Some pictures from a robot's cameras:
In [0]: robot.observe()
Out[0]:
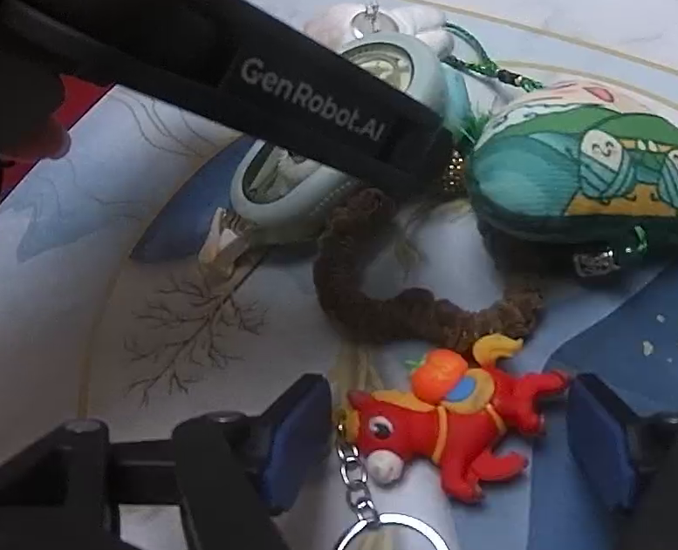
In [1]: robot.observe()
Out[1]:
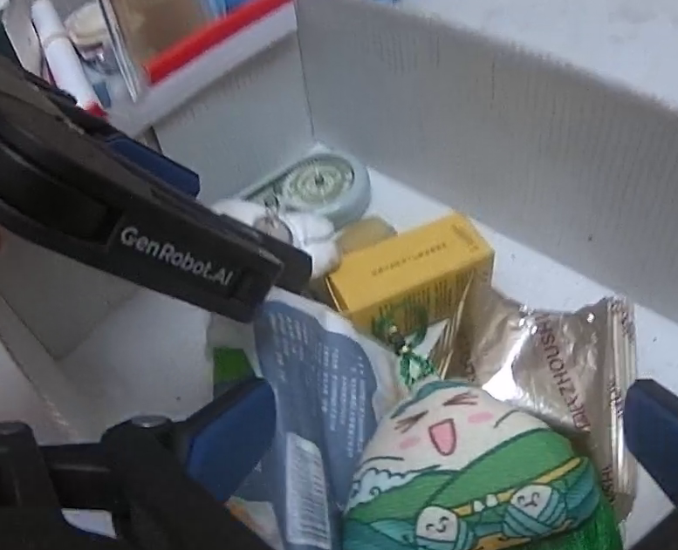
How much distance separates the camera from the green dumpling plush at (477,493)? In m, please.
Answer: ~0.177 metres
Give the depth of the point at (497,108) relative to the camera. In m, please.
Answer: ~0.272 metres
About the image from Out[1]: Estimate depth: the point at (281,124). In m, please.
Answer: ~0.359 metres
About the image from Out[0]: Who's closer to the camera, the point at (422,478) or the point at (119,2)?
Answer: the point at (119,2)
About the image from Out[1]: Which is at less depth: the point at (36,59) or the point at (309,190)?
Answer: the point at (309,190)
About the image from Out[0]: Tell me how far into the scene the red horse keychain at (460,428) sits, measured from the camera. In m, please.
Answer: ~0.151 metres
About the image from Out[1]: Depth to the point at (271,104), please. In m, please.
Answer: ~0.346 metres
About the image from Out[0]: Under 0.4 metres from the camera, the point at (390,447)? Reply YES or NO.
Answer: YES
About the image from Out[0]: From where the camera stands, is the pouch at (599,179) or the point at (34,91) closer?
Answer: the point at (34,91)
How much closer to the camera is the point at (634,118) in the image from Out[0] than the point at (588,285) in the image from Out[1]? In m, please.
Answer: 0.133 metres
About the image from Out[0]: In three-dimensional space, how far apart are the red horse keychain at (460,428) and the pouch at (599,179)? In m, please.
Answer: ~0.071 metres
